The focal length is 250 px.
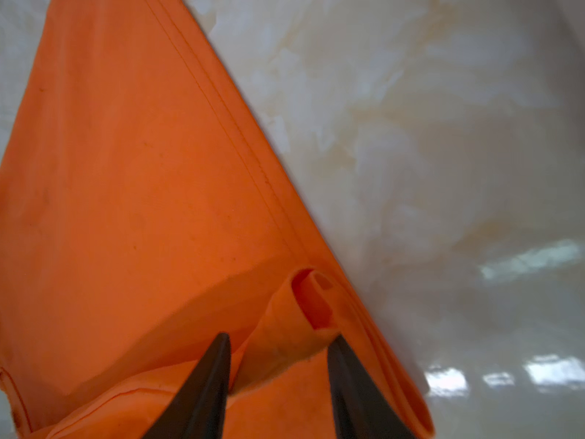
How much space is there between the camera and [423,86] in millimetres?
92

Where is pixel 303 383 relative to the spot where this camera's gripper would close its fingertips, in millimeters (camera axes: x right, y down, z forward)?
(10, 25, 23)

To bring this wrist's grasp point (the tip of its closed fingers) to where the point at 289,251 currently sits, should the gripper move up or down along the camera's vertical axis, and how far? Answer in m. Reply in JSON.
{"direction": "up", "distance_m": 0.033}

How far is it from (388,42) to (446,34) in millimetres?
19

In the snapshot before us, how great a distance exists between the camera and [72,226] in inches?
7.84

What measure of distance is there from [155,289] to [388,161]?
0.161 m

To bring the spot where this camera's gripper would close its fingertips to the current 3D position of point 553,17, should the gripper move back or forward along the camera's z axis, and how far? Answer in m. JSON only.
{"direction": "back", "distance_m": 0.020}

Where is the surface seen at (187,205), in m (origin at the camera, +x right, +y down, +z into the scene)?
(-0.063, -0.008, 0.143)

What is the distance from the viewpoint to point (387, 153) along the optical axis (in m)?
0.100

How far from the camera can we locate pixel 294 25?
0.109 meters

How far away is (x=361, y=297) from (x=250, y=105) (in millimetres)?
102

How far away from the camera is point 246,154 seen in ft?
0.405

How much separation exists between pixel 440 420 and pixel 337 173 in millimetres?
103

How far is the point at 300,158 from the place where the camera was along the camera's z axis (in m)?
0.115

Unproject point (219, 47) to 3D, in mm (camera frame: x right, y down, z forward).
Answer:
(-40, -86, 126)

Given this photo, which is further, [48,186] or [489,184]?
[48,186]

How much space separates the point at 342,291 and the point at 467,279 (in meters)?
0.046

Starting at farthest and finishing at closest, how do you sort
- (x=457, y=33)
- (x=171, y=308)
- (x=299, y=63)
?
(x=171, y=308) > (x=299, y=63) > (x=457, y=33)

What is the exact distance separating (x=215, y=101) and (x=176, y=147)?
1.42 inches

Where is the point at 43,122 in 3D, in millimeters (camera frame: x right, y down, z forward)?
(-218, -79, 200)

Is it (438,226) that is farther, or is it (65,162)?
(65,162)

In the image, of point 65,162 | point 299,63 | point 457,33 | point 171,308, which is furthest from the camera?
point 65,162

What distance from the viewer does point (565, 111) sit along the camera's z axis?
79 mm

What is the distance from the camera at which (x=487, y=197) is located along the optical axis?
0.089 m

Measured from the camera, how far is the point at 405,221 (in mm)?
101

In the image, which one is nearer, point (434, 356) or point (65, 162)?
point (434, 356)

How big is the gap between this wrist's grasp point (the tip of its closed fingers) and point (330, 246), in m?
0.046
